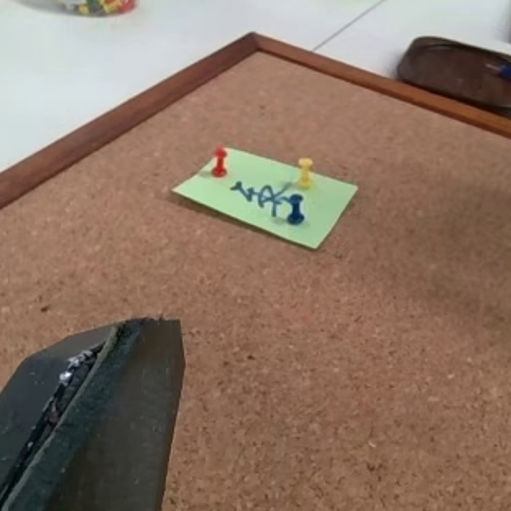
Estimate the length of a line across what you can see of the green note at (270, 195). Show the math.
Real size ≈ 6.9 cm
Endpoints: (200, 171), (337, 218)
Size in the image = √((337 − 200)² + (218 − 171)²) = 145 px
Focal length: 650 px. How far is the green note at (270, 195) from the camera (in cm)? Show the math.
Distance = focal length × real size ÷ size in the image = 650 × 6.9 ÷ 145 = 30.9 cm
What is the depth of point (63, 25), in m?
0.423
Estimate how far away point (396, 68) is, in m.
0.444
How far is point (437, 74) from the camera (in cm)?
42.2
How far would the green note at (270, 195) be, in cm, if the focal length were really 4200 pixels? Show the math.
Distance = focal length × real size ÷ size in the image = 4200 × 6.9 ÷ 145 = 199.9 cm
